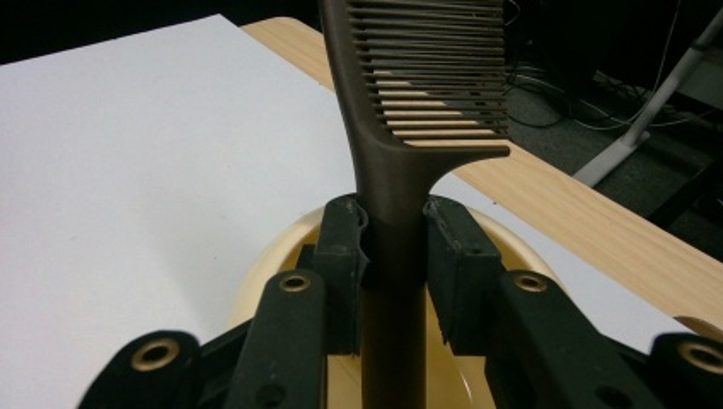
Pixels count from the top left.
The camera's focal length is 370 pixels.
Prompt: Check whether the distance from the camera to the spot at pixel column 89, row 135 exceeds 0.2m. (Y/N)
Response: Y.

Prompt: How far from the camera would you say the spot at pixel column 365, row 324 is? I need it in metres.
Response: 0.099m.

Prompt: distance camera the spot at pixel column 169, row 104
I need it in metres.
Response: 0.321m.

